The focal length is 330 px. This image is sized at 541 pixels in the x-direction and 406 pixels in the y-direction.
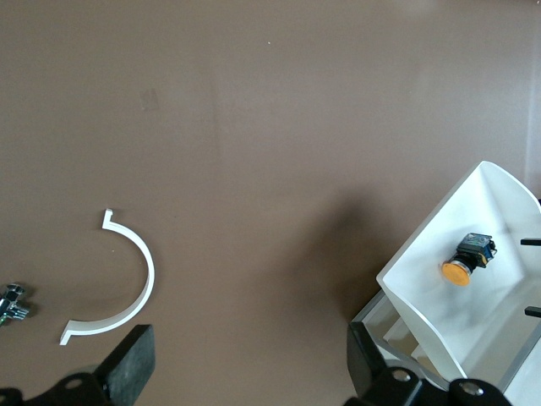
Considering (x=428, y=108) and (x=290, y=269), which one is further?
(x=428, y=108)

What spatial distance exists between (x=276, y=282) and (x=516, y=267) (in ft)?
1.335

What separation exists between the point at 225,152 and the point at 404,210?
414 mm

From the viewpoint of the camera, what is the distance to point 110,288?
1.575 ft

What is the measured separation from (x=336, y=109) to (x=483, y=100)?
0.421m

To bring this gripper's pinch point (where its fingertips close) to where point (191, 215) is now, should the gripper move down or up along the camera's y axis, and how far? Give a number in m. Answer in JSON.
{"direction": "up", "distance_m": 0.049}

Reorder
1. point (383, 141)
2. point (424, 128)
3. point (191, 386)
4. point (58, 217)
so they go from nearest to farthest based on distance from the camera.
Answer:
point (58, 217), point (191, 386), point (383, 141), point (424, 128)

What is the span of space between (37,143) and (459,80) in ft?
2.656

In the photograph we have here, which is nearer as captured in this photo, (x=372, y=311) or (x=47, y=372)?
(x=47, y=372)

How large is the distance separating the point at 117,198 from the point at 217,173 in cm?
15.2

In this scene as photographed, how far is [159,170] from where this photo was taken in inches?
19.16

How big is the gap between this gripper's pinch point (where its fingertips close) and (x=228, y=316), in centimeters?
42.6

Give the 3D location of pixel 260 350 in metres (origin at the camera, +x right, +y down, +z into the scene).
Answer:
(-0.023, 0.265, 0.601)

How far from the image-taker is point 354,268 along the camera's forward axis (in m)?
0.669

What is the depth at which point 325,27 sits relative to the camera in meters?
0.570

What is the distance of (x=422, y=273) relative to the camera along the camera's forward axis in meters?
0.451

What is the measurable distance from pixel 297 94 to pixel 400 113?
0.786 ft

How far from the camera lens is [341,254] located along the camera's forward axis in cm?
65.0

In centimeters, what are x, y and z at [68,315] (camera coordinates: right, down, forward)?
(-29.1, 15.4, 46.1)

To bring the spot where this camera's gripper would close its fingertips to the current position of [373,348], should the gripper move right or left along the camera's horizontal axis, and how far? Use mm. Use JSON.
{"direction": "right", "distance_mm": 48}

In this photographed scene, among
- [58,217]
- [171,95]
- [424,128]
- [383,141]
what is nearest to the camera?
[58,217]

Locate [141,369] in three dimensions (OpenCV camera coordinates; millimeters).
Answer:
(-54, 67, 135)

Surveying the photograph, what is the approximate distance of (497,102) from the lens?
2.599 feet

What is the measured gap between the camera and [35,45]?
0.406 meters

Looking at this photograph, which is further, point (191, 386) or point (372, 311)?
point (372, 311)

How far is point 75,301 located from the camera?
18.22 inches

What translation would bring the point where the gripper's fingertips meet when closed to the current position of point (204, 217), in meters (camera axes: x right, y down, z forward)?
(-0.099, -0.044, 0.361)
